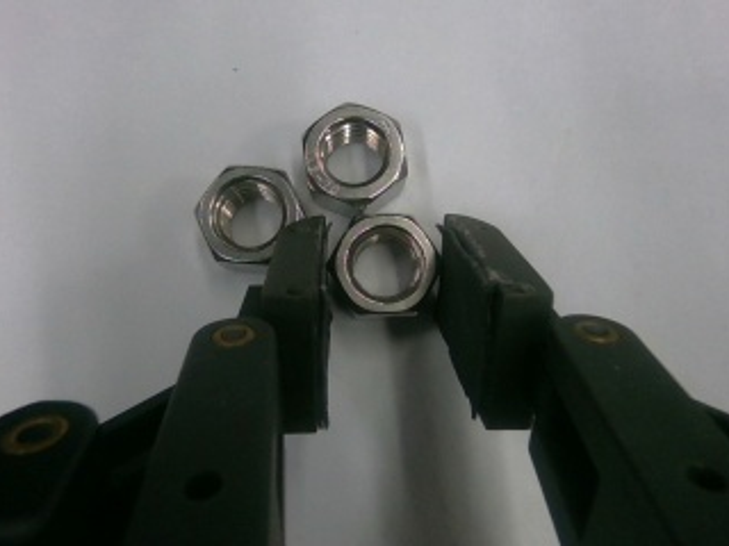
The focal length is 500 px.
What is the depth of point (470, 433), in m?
0.106
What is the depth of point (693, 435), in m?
0.053
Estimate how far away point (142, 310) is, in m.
0.111
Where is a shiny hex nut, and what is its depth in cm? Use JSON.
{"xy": [395, 230], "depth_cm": 9.5}
